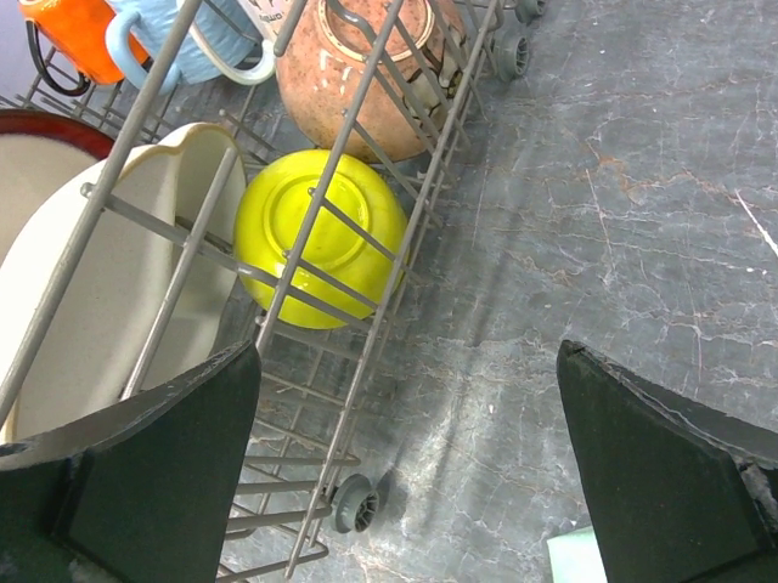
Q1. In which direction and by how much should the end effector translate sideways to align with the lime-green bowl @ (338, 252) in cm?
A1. 3.9 cm left

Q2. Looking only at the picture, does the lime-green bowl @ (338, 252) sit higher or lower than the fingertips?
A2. higher

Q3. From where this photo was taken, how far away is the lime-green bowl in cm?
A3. 28.3 cm

